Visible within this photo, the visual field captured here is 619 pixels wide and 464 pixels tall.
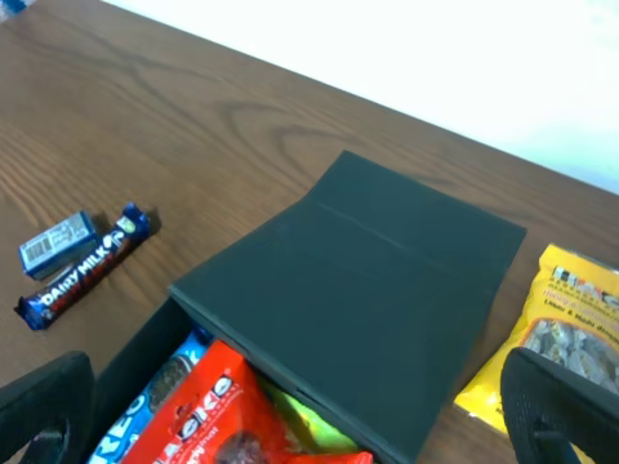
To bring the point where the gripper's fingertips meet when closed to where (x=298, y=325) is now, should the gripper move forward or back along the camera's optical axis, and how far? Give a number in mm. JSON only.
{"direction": "forward", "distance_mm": 205}

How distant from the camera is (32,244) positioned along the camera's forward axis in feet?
1.358

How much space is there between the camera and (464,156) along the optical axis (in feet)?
1.476

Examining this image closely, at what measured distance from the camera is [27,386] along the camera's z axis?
75 millimetres

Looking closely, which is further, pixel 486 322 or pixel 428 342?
pixel 486 322

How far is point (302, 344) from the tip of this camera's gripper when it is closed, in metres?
0.197

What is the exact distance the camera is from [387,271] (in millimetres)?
373

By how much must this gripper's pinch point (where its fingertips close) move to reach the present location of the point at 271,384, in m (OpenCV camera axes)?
(-0.025, 0.081, 0.220)

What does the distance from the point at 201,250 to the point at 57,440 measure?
1.120 ft

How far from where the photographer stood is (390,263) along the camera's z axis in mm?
382

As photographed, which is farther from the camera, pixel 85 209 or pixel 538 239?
pixel 85 209

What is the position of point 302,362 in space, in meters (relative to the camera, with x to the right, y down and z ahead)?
(-0.005, 0.086, 0.276)

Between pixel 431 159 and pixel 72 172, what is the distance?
42.0 cm

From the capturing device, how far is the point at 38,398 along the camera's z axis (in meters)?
0.076

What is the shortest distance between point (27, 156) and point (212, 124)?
24.4cm

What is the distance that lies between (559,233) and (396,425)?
0.253 meters

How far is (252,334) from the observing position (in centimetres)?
28.7

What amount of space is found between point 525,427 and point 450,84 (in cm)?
42.4

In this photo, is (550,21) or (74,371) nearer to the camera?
(74,371)

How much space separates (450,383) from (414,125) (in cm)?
29.8

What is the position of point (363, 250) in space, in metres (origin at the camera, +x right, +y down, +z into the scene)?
(0.049, 0.017, 0.390)

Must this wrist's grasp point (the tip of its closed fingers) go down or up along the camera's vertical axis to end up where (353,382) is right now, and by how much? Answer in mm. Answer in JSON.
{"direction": "down", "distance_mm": 62}

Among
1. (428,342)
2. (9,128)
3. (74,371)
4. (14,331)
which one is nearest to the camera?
(74,371)

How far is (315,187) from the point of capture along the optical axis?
1.463ft

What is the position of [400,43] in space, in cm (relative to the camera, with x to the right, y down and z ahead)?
(9.7, -20.1, 44.7)

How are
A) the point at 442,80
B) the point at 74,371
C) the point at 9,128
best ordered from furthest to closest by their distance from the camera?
1. the point at 9,128
2. the point at 442,80
3. the point at 74,371

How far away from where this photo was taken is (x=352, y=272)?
0.359 metres
